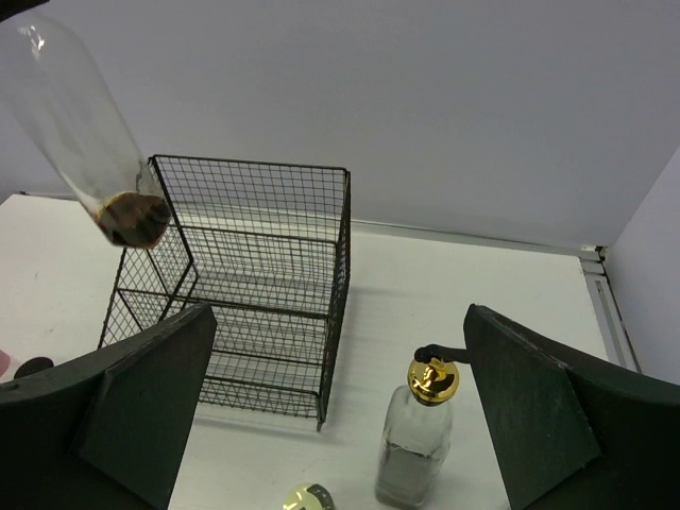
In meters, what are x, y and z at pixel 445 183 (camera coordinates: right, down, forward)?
(0.181, -0.116, 0.692)

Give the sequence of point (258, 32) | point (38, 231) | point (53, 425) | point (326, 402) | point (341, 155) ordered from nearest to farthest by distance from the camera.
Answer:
point (53, 425) → point (326, 402) → point (258, 32) → point (341, 155) → point (38, 231)

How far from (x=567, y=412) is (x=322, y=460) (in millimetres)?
468

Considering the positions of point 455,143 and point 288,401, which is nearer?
point 288,401

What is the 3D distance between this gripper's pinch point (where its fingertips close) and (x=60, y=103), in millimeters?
277

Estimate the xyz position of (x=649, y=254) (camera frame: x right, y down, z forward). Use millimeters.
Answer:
(468, 2, 618)

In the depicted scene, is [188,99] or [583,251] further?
[583,251]

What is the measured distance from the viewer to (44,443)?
66 mm

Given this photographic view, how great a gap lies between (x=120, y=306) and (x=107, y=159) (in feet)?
1.250

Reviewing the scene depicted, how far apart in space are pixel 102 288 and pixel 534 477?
72.0 centimetres

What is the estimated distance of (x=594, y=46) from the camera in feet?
1.657

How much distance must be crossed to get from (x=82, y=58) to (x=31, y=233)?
1.998ft

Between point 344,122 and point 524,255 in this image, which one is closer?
point 344,122

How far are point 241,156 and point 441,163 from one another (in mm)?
337

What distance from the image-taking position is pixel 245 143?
0.702 meters

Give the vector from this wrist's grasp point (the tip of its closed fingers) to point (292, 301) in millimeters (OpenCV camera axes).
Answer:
(-68, 53, 498)

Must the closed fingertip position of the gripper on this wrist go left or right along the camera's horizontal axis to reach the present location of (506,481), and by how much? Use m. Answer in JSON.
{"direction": "right", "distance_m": 0.046}

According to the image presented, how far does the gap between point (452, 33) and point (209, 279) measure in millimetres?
501

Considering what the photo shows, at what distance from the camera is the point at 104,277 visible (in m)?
0.691

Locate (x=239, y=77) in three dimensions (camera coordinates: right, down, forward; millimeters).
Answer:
(-143, -260, 615)

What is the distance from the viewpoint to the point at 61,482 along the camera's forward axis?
0.071m

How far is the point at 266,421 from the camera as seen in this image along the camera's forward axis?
52.6 cm

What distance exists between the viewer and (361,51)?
1.830 feet

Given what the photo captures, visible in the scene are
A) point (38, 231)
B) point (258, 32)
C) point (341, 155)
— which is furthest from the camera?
point (38, 231)

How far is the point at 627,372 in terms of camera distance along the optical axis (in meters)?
0.084

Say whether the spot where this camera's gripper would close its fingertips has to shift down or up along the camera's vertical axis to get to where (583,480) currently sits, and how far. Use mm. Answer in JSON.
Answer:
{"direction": "down", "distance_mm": 21}

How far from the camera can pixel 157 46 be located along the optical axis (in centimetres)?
60.0
